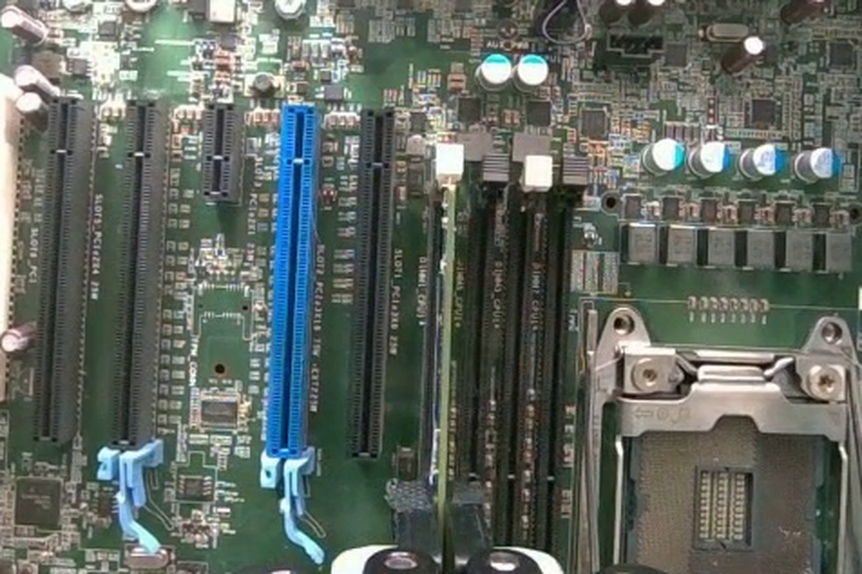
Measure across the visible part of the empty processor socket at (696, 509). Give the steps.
Actual size ≈ 5.0 cm
Edge pixels: (629, 508), (816, 512)
Apparent size = √((816 - 629)² + (512 - 508)²) = 187 px
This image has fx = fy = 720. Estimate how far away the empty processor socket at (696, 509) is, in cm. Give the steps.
Distance from the camera = focal length · actual size / apparent size = 720 · 5.0 / 187 = 19.3 cm
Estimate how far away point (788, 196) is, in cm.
19.2
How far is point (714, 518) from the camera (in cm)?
18.7
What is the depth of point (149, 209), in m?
0.185
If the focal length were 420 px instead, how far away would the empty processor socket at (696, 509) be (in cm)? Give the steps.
Distance from the camera = focal length · actual size / apparent size = 420 · 5.0 / 187 = 11.2 cm
